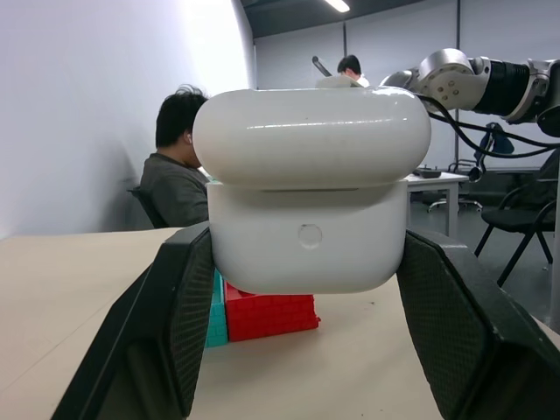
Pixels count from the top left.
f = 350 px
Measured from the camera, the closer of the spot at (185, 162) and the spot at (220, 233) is the spot at (220, 233).
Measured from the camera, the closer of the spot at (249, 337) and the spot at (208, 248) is the spot at (208, 248).
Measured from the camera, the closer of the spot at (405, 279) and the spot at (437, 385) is the spot at (437, 385).
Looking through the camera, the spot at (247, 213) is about 8.6 cm away.
